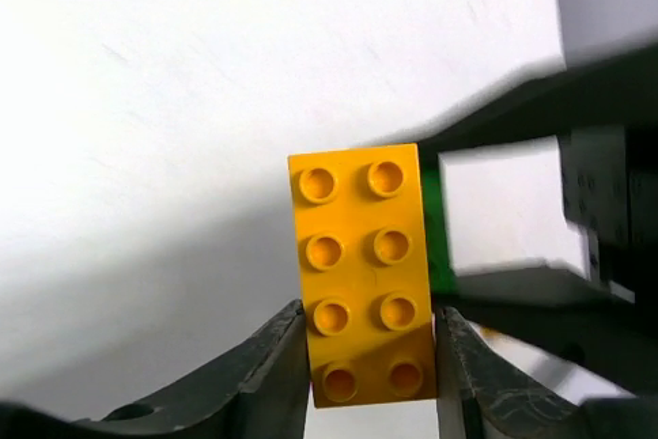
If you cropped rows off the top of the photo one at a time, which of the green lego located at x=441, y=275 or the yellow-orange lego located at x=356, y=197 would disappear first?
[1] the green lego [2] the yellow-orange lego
2
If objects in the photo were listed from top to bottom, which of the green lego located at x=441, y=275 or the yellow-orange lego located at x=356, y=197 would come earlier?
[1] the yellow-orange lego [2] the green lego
1
